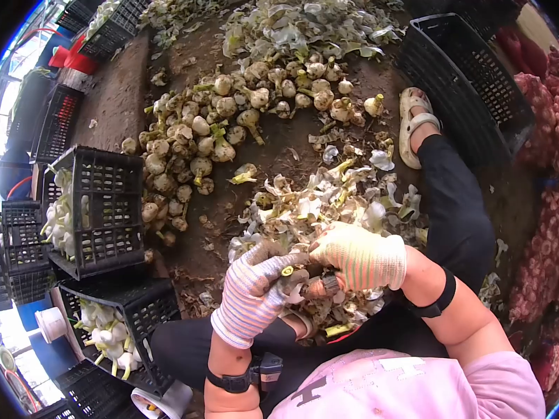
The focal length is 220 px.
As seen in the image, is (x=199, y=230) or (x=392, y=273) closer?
(x=392, y=273)

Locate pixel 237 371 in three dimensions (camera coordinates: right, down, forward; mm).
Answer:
(-58, 208, 216)

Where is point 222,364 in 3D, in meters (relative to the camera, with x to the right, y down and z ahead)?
(-0.075, 0.196, 0.215)

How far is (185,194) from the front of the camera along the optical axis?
0.606 meters

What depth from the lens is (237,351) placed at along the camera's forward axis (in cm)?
21.7

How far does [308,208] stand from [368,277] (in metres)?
0.294

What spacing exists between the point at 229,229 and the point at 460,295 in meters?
0.579

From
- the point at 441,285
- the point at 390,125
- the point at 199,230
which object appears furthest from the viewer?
the point at 199,230

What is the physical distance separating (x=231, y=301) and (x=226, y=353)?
80mm

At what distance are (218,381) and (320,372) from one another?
151mm

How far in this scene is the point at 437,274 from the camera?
0.194 metres

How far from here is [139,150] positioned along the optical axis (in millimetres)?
630

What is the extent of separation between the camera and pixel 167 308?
518 millimetres

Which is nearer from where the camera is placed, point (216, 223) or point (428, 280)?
point (428, 280)

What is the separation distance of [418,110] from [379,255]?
49.6cm

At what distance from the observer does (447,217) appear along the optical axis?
11.35 inches

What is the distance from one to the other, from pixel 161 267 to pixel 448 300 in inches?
28.00

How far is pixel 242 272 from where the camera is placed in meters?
0.213

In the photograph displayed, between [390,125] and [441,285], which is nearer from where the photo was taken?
[441,285]

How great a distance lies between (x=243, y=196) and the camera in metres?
0.624

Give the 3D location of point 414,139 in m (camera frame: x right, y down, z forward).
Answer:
(0.360, -0.192, 0.471)

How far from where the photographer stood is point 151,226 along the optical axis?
0.578 metres

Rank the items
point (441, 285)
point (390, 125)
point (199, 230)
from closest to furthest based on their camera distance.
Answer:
point (441, 285), point (390, 125), point (199, 230)
